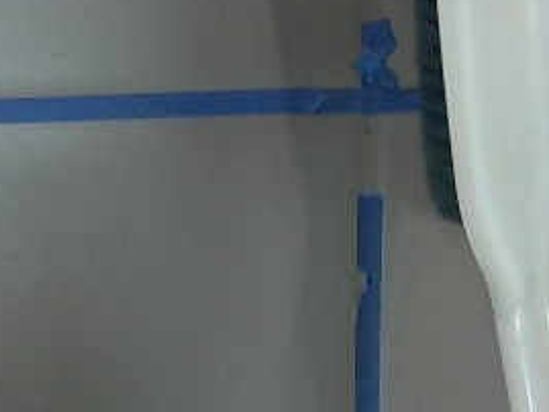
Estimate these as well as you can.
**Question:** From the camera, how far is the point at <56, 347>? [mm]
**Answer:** Approximately 390 mm.

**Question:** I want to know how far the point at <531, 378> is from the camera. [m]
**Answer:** The depth is 0.337 m.

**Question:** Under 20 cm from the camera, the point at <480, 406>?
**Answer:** No

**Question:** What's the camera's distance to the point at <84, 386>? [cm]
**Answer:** The camera is 39.6 cm from the point at <84, 386>.

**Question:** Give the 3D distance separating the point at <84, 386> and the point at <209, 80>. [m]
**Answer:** Looks like 0.139 m.

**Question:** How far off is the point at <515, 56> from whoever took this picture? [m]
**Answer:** Close to 0.304 m.

